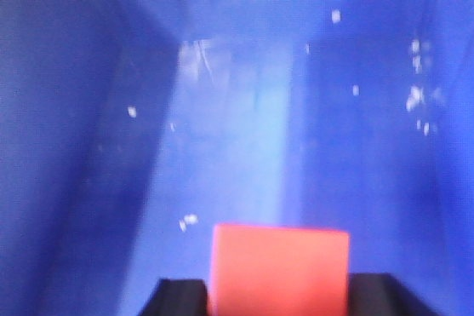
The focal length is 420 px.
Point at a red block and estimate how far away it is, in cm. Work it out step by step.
Position in the image: (278, 294)
Opposite edges: (210, 292), (346, 300)
Size in the image = √((346 − 210)² + (300 − 292)²) = 136 px
Real size ≈ 3.4 cm
Distance = focal length × real size ÷ size in the image = 420 × 3.4 ÷ 136 = 10.5 cm
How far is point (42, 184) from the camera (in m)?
0.339
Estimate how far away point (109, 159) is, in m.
0.396
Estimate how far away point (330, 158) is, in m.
0.368
